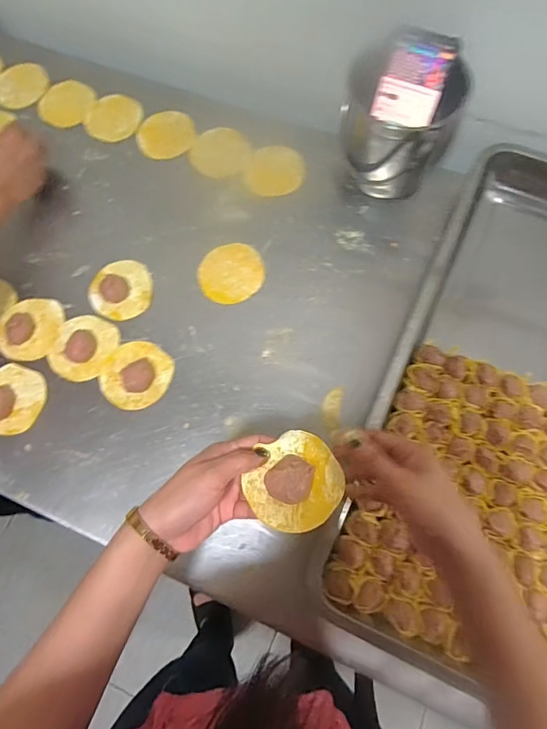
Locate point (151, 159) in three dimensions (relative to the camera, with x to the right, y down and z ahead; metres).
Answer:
(-0.173, -0.291, 0.642)

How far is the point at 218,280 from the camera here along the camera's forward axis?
1.879 feet

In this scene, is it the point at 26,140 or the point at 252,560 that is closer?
the point at 252,560

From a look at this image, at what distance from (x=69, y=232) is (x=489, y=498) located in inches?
23.85

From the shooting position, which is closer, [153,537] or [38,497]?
[153,537]

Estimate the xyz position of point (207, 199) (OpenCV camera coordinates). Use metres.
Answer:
(-0.090, -0.226, 0.618)

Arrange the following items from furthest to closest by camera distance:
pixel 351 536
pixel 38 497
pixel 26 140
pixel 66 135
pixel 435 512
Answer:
pixel 66 135
pixel 26 140
pixel 38 497
pixel 351 536
pixel 435 512

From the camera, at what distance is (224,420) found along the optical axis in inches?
20.54

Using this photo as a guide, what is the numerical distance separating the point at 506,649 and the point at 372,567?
15.9 centimetres

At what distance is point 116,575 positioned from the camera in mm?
323

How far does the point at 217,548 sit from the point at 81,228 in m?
0.449

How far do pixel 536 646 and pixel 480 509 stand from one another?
171mm

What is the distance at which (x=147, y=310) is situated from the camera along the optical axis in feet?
1.884

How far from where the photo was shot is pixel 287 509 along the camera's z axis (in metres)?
0.364

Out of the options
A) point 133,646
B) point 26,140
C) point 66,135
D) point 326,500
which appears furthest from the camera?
point 133,646

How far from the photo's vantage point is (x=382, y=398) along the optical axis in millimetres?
477

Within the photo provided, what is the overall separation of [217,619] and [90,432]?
80.6cm

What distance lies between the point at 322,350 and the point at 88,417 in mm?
285

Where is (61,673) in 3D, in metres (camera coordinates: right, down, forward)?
(-0.139, 0.203, 0.297)

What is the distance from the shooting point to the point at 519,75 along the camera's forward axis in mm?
708

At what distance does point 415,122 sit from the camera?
545 mm

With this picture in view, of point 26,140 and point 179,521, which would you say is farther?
point 26,140

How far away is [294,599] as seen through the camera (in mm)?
467
